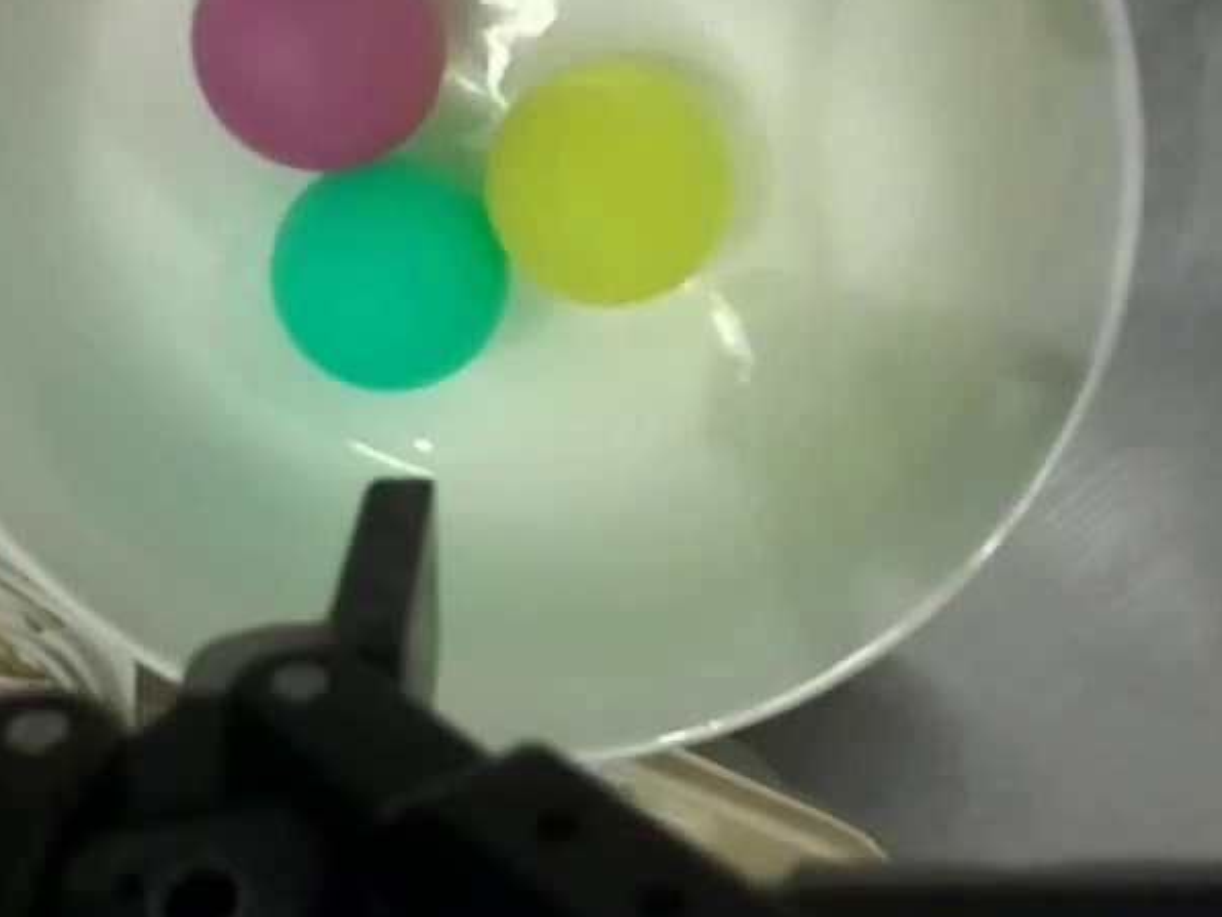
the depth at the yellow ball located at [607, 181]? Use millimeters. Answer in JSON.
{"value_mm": 238}
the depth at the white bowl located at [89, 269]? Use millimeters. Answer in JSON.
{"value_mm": 252}
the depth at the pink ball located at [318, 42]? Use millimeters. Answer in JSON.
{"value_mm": 226}
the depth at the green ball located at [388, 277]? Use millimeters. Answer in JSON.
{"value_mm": 239}
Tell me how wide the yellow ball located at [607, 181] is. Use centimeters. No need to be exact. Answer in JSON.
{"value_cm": 4}
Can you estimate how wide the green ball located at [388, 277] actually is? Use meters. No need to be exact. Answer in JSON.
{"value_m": 0.04}
